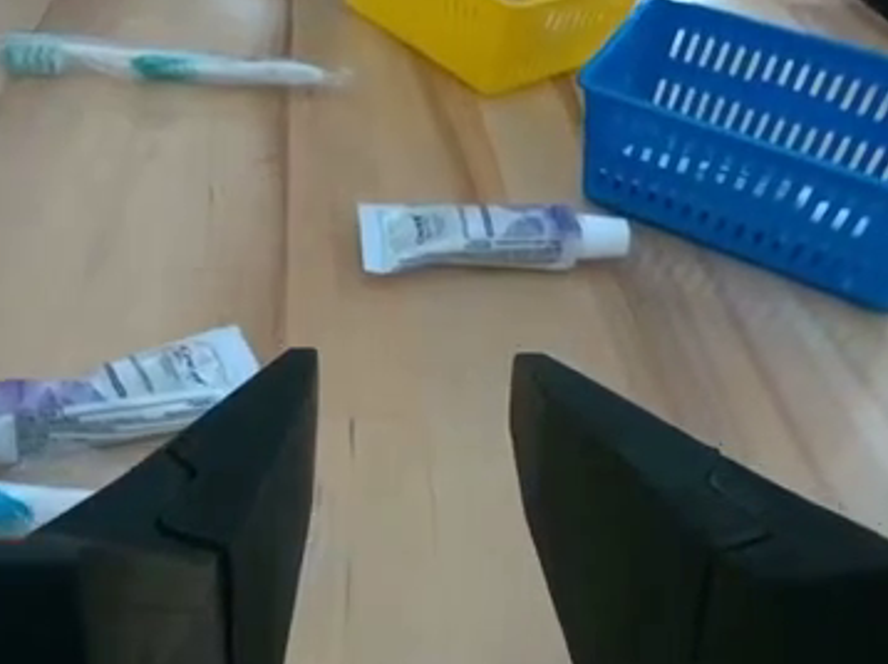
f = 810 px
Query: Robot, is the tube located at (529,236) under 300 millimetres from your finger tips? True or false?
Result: True
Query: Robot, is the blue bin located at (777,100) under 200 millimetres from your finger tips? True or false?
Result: False
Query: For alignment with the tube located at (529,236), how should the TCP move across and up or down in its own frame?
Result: Right: 52 millimetres; down: 46 millimetres
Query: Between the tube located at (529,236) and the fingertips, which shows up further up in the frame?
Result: The tube located at (529,236)
